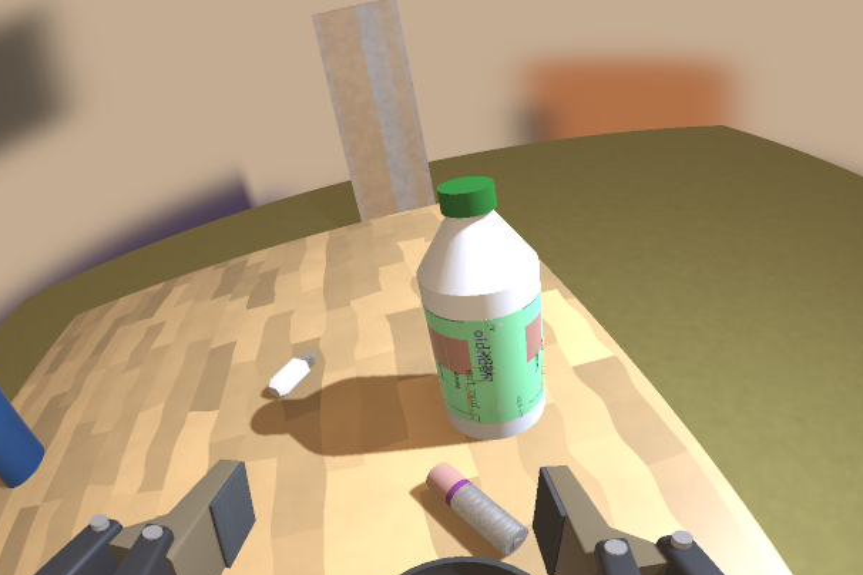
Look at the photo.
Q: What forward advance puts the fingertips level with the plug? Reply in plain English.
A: Roughly 0.244 m.
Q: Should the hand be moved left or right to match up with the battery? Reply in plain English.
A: Right!
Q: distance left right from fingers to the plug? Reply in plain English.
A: Roughly 0.101 m to the left.
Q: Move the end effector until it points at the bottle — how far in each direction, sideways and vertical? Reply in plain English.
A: Roughly 0.038 m to the right and 0.025 m up.
